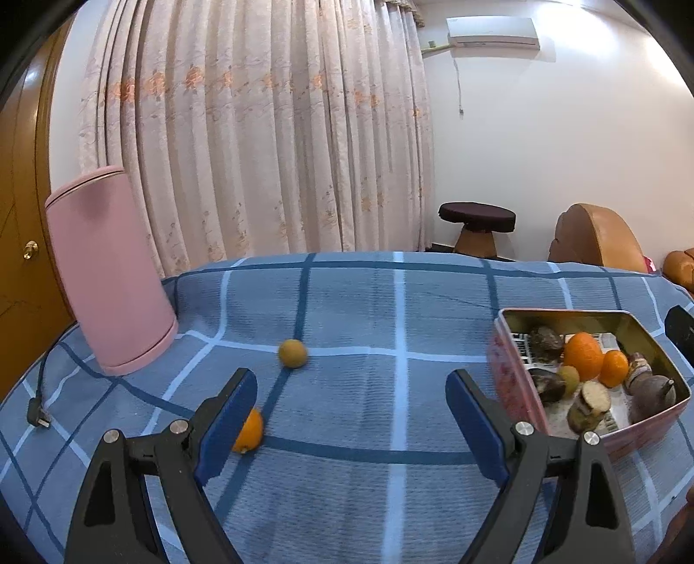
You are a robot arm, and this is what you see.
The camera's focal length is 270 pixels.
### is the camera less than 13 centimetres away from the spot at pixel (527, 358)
No.

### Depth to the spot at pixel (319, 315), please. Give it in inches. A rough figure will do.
11 inches.

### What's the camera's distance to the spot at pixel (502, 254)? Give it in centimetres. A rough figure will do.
221 centimetres.

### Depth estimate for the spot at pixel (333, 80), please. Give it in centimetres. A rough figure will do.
Looks like 105 centimetres.

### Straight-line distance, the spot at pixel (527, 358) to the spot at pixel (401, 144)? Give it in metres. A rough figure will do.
They're about 1.98 metres apart.

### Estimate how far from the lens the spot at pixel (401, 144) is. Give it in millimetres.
The camera is 1752 millimetres from the spot at pixel (401, 144).

